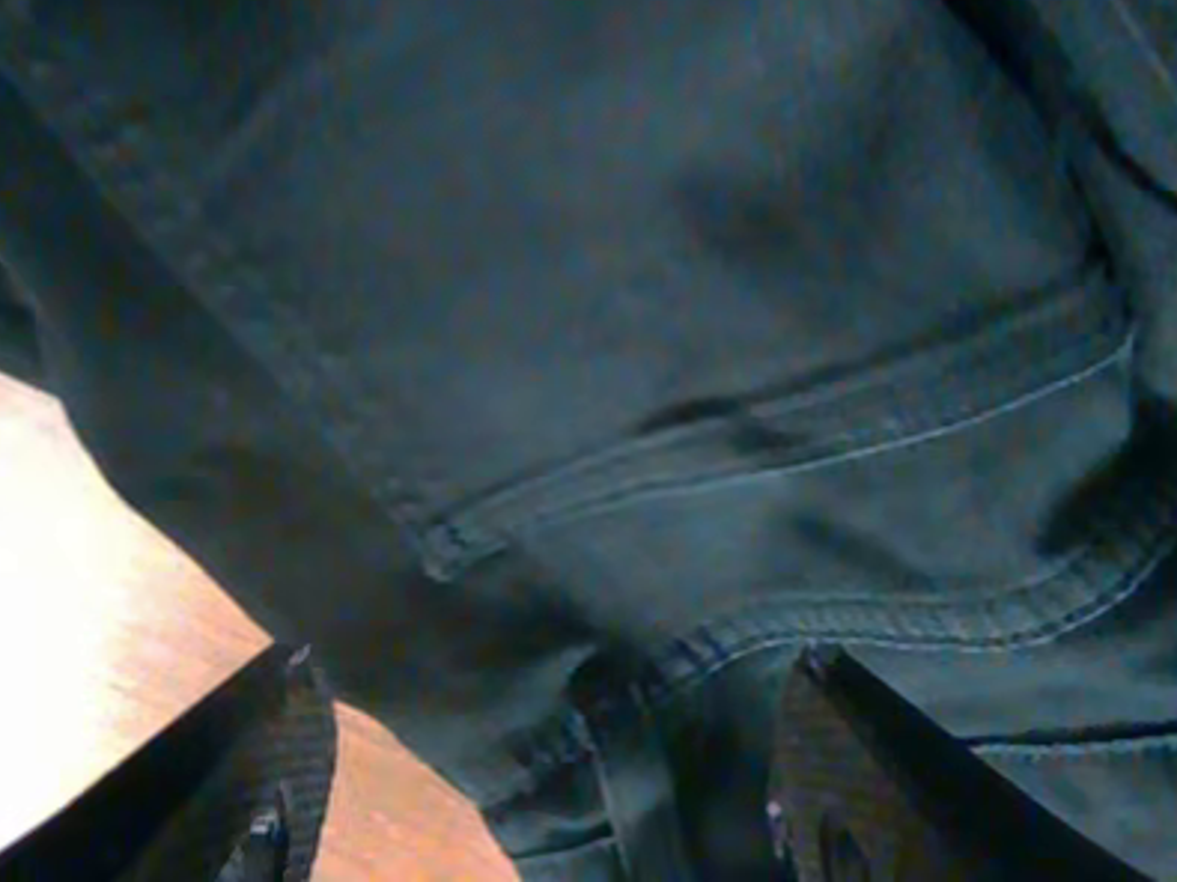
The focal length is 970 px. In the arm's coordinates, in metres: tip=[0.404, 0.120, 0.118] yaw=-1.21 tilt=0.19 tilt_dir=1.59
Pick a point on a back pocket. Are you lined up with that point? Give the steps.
Back pocket: at (707, 257)
Spot straight below the gripper: (658, 299)
Error right in the image ≈ 0.010 m
Error up in the image ≈ 0.010 m
Image right, in the arm's axes = (cos(yaw), sin(yaw)) = (cos(-1.21), sin(-1.21)) = (0.353, -0.936)
Image up, in the arm's axes = (-sin(yaw), cos(yaw)) = (0.936, 0.353)
Move = error right * image right + error up * image up = 0.010 * (0.353, -0.936) + 0.010 * (0.936, 0.353) = (0.013, -0.006) m
Goal = tip + move = (0.404, 0.120) + (0.013, -0.006) = (0.417, 0.114) m
Distance to move = sqrt(0.013^2 + (-0.006)^2) = 0.014 m
Lined up (within 0.02 m)? 0.014 < 0.02, so yes
